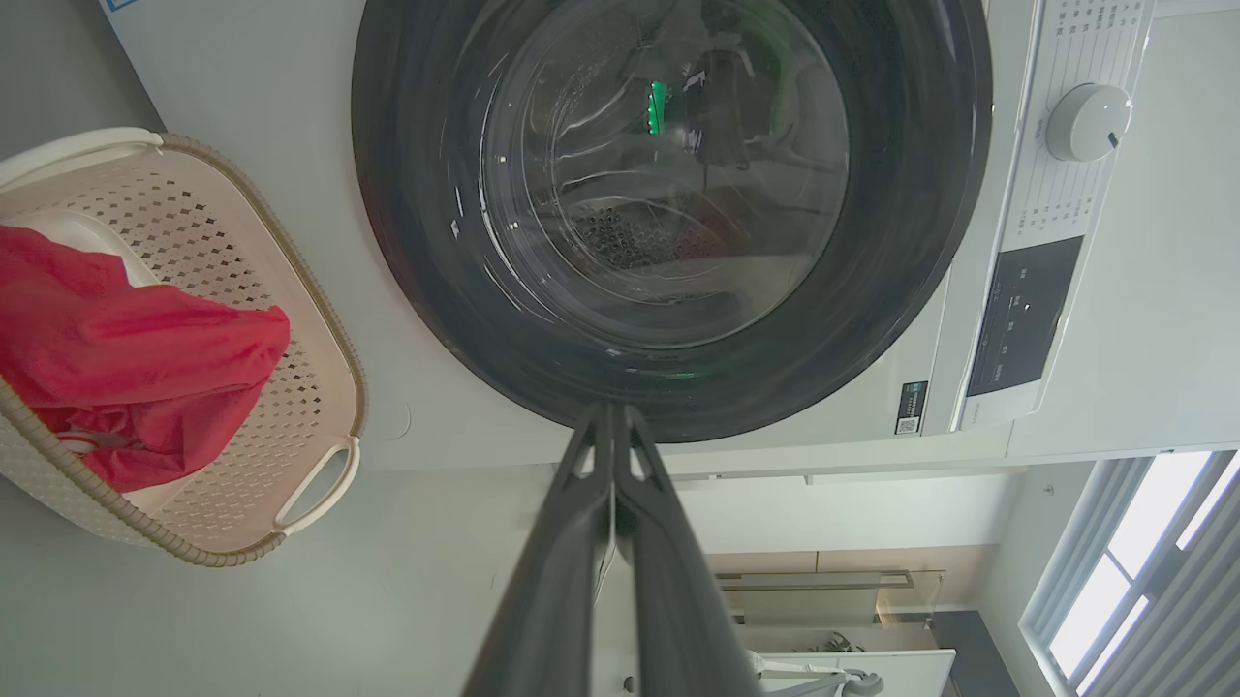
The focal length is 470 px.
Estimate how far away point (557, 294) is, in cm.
44.1
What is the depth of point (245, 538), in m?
0.33
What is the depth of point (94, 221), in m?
0.34
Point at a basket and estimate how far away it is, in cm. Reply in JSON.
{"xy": [127, 190], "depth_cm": 32.9}
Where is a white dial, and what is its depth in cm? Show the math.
Pixel: (1091, 114)
Edge pixels: (1085, 160), (1092, 83)
Size in pixels = sqrt((1092 - 1085)**2 + (160 - 83)**2) = 77 px
Real size ~ 5.1 cm
Depth = focal length * real size / size in pixels = 470 * 5.1 / 77 = 31.1 cm
